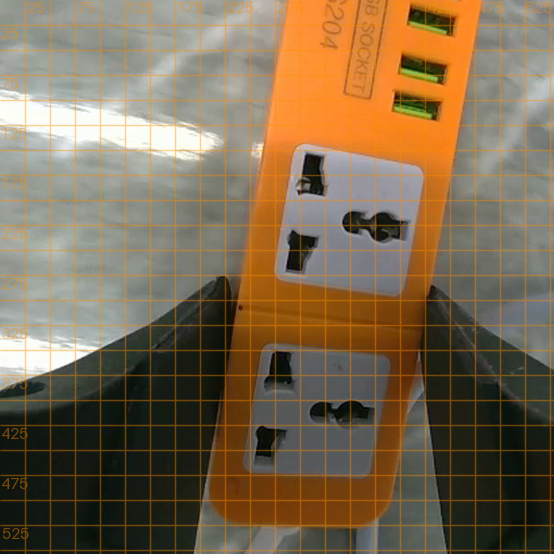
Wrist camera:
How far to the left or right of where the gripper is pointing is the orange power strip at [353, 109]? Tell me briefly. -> Just about 0.3in to the right.
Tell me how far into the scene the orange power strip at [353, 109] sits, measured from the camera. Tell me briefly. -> Approximately 5.1in.
